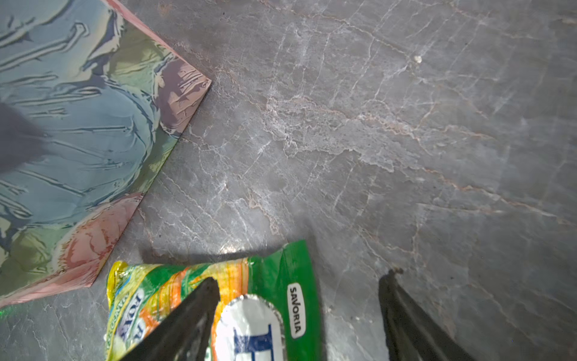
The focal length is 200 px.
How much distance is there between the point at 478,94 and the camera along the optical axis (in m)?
0.108

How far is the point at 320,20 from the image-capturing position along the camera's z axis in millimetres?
146

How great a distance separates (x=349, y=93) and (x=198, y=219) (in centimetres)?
13.9

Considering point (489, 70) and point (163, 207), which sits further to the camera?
point (163, 207)

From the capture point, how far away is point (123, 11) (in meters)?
0.112

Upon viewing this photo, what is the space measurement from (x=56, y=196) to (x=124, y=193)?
0.139ft

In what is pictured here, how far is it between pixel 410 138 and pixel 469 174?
0.107 ft

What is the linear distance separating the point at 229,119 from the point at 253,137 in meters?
0.027

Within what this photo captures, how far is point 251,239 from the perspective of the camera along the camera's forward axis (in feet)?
0.458

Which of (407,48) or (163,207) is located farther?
(163,207)

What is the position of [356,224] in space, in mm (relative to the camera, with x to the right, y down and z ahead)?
(35, 28, 119)

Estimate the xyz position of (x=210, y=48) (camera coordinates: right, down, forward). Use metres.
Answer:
(-0.075, -0.102, 0.178)

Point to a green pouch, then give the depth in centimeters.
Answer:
(274,265), 11.0 centimeters

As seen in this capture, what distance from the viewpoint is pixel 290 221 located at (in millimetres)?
132

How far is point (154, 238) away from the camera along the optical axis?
0.168 metres

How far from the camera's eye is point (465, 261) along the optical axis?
10.0 cm

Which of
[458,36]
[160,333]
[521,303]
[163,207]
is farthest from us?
[163,207]

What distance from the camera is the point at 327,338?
116 millimetres
